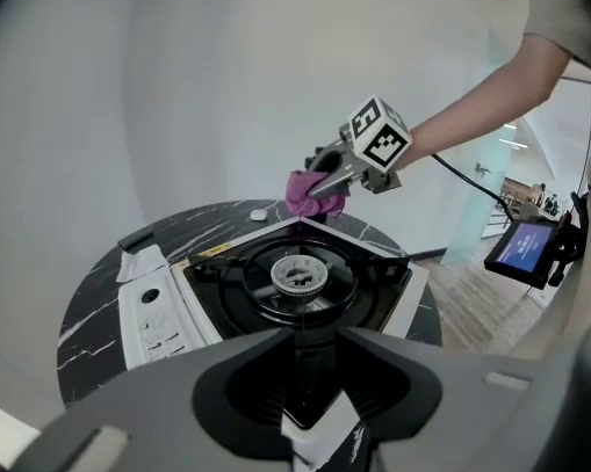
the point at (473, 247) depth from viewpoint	61.7 in
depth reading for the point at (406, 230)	51.1 in
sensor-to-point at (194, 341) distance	4.9 in
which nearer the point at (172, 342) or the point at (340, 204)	the point at (172, 342)
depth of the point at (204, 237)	17.6 in
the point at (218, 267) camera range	8.1 in
